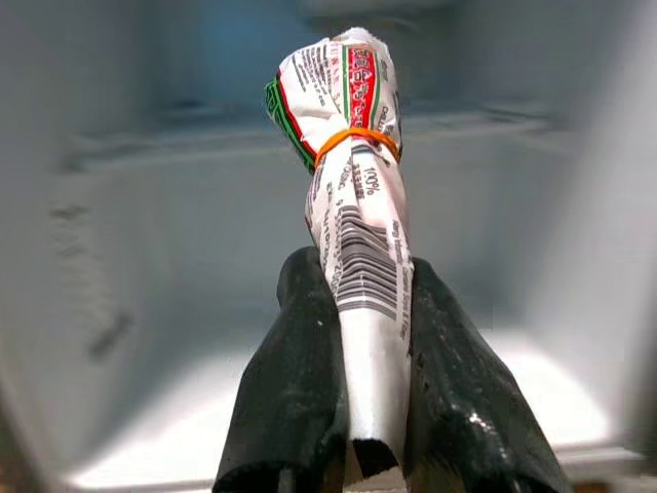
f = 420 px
Find the distance between the surface at (559, 345) and the camera. (Unit: millimeters)
304 mm, roughly.
depth of the surface at (42, 215)
(Unit: millimeters)
Close to 247 mm.
The surface at (546, 291) is how far from the camera? (Unit: millimeters)
The surface at (546, 291) sits about 317 mm away.
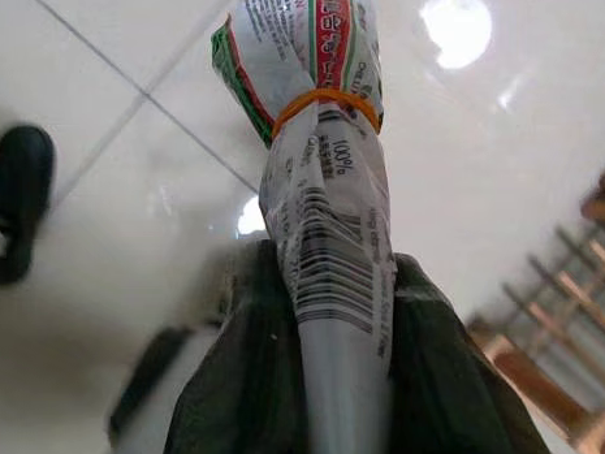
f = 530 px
Find the distance between the rolled printed packet located at (320, 150) and the camera. (Unit: millimeters)
91 mm, roughly.
depth of the surface at (361, 284)
(Unit: millimeters)
Close to 70 mm.
The surface at (100, 249) is how far from the camera? (Unit: millimeters)
The surface at (100, 249) sits about 604 mm away.
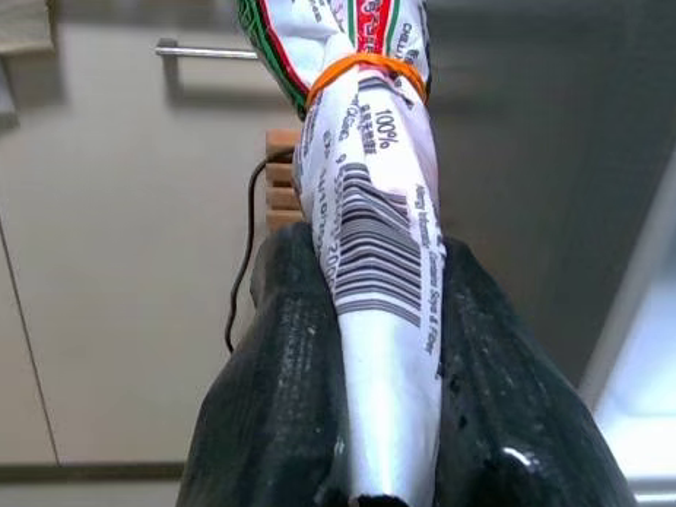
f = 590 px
Find the distance between the rolled printed packet located at (362, 164) and the camera. (Unit: millimeters)
79 mm, roughly.
depth of the surface at (397, 114)
(Unit: millimeters)
Close to 91 mm.
The surface at (267, 216) is how far from the camera? (Unit: millimeters)
The surface at (267, 216) sits about 466 mm away.
